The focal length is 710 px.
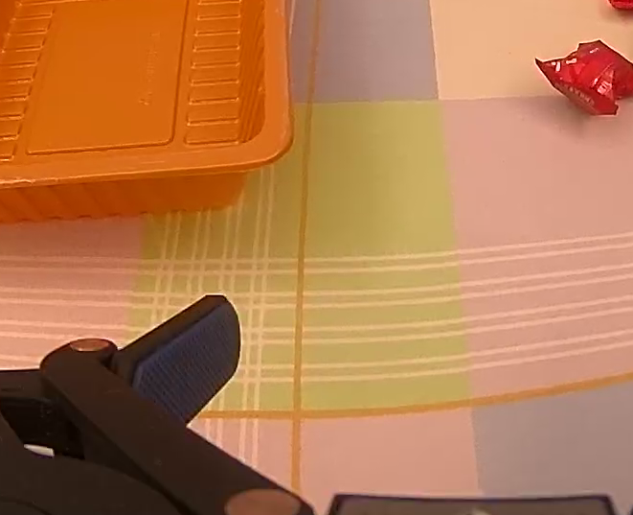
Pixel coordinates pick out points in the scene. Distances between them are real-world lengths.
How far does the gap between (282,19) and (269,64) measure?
0.032 metres

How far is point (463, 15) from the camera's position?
0.420 meters

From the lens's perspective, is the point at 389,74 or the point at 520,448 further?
the point at 389,74

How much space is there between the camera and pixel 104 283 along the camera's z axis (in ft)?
1.070

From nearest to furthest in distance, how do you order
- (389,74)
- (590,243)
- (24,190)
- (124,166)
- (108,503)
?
(108,503) < (124,166) < (24,190) < (590,243) < (389,74)

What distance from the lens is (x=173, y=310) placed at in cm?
31.8

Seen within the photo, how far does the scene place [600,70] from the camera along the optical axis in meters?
0.345

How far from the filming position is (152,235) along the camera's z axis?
1.114ft

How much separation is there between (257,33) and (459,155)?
121 millimetres

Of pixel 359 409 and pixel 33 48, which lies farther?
pixel 33 48

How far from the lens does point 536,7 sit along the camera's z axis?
0.424m

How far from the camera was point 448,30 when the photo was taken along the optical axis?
1.355 ft

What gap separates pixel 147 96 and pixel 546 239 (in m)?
0.227

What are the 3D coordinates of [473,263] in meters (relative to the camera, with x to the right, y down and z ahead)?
(0.072, 0.003, 0.326)

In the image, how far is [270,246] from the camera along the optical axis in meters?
0.336

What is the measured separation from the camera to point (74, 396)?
8.9 cm

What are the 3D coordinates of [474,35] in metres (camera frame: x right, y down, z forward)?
(0.094, -0.133, 0.410)

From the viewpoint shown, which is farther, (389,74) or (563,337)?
(389,74)

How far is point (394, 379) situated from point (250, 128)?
13.4cm

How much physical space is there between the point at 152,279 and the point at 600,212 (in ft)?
0.721

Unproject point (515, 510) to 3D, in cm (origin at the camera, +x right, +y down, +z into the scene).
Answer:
(1.7, 2.4, 6.3)

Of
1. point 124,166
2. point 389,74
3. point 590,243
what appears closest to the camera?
point 124,166

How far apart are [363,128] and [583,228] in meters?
0.126
